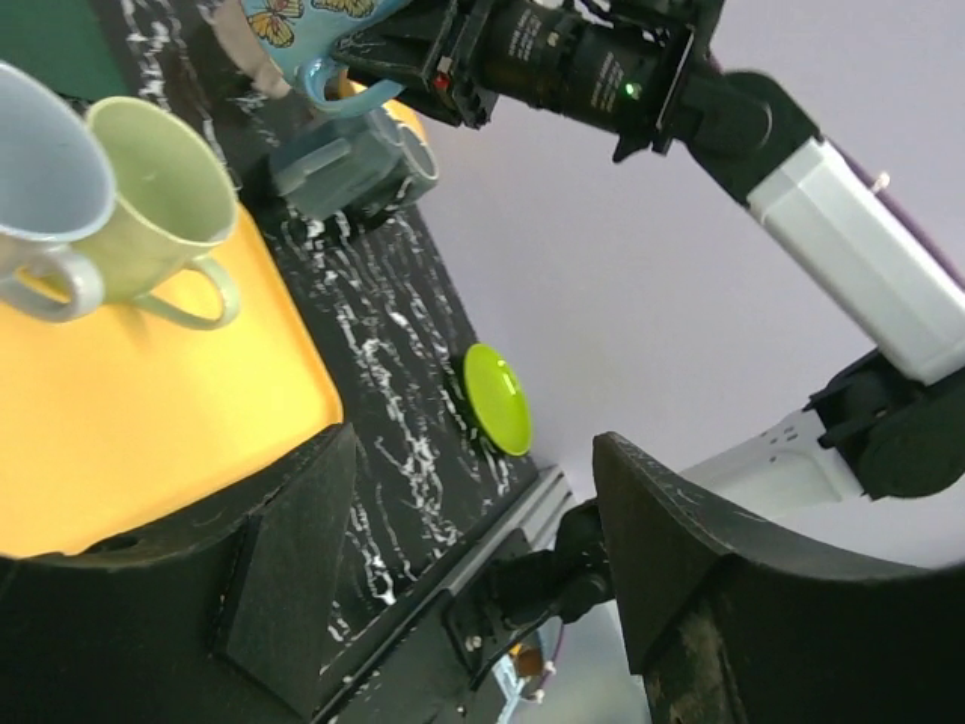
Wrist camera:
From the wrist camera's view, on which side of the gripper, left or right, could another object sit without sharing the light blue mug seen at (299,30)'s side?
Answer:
right
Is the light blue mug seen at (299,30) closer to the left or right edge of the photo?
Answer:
left
